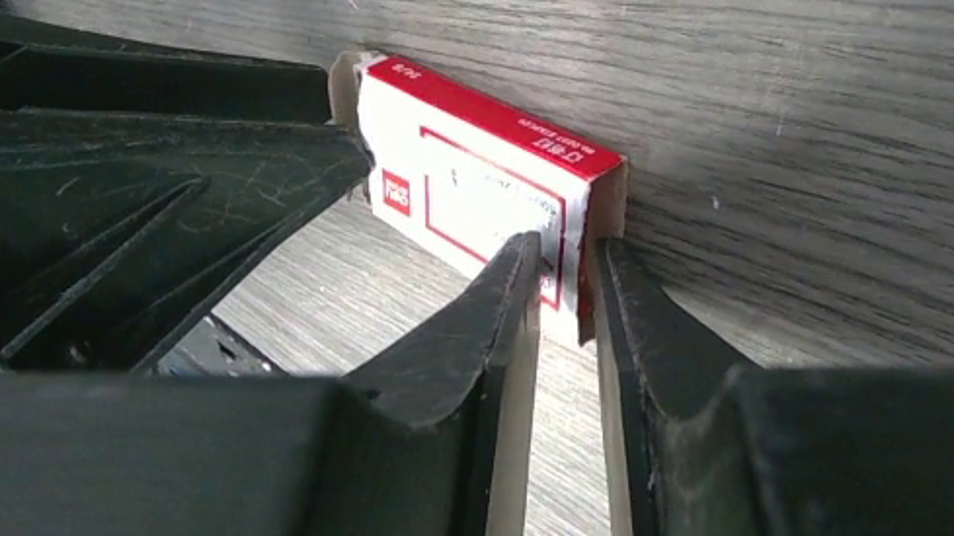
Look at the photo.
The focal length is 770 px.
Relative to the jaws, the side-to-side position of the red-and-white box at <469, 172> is two centimetres to the left.
